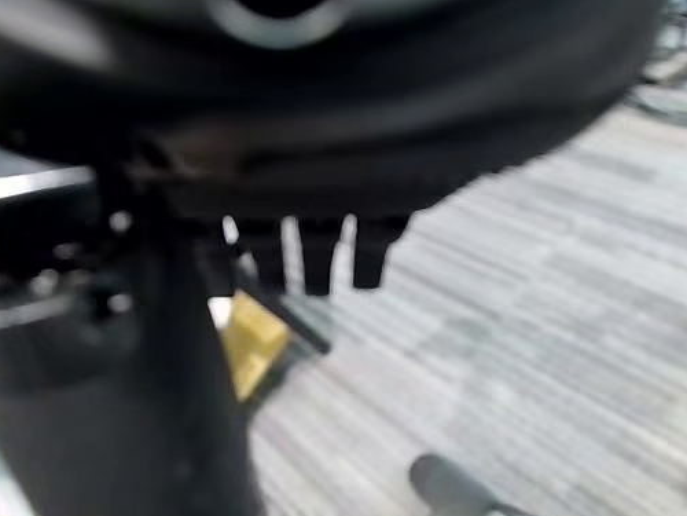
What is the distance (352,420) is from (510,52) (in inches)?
24.43

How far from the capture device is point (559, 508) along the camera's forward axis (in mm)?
470

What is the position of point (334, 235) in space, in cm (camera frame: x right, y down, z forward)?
(-0.2, -0.5, 10.2)

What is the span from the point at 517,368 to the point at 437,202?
55.6 cm

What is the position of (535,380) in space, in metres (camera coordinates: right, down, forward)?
(0.247, 0.159, 0.542)

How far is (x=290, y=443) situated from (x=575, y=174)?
590 mm

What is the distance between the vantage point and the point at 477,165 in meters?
0.058

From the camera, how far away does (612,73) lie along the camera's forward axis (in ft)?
0.175

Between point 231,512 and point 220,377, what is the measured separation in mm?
23

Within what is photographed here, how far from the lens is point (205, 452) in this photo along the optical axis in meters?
0.056

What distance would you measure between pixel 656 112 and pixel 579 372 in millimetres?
388

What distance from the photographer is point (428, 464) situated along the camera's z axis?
538 millimetres

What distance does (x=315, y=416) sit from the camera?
0.635 meters

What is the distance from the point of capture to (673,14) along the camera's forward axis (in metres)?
0.681

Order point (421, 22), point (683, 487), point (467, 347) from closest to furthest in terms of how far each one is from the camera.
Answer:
point (421, 22), point (683, 487), point (467, 347)

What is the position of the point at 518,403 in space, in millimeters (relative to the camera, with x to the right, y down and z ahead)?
(225, 188, 537)

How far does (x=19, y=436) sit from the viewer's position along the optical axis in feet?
0.153

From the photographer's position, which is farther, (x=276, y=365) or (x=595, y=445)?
(x=276, y=365)

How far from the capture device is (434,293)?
64.8 cm

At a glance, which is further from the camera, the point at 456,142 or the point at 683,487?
the point at 683,487

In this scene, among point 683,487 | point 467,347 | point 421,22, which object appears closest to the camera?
point 421,22

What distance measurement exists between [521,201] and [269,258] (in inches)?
24.91

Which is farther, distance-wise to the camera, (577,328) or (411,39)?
(577,328)
